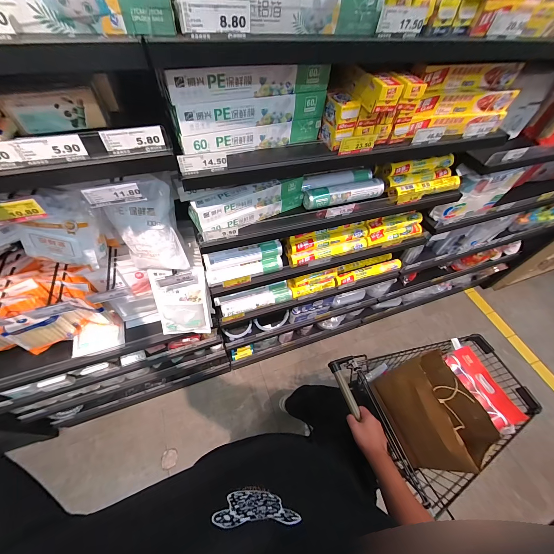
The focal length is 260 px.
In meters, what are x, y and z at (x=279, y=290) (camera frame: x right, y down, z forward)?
(0.011, 0.058, 1.074)

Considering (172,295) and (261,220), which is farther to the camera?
(172,295)

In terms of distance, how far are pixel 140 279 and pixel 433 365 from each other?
0.969 meters

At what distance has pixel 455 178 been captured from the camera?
0.841 m

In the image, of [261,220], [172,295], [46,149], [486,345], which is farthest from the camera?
[486,345]

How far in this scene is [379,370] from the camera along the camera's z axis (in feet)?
3.514

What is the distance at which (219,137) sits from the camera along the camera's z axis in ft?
1.685

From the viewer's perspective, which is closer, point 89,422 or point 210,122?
point 210,122

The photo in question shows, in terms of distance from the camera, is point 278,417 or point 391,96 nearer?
point 391,96

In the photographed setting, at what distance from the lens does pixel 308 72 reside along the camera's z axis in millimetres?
492

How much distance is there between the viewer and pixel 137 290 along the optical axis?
84.9cm

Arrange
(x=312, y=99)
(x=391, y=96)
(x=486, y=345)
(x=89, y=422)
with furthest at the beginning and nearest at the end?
1. (x=89, y=422)
2. (x=486, y=345)
3. (x=312, y=99)
4. (x=391, y=96)

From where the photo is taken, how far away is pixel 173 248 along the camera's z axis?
0.693m

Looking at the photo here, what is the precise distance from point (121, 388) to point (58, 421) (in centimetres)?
40.4

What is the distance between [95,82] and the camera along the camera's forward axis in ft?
1.537

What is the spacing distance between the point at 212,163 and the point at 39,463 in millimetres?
1771

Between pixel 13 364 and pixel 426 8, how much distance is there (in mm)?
1484

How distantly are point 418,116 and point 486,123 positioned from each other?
7.71 inches

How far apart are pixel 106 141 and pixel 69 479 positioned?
176.0 cm

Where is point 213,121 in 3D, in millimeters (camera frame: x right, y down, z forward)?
(-121, -295, 486)

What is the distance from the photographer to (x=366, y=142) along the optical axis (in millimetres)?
590

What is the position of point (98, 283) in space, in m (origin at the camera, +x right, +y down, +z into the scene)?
(-0.547, 0.019, 0.785)

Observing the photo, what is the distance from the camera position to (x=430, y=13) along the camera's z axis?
1.420 feet
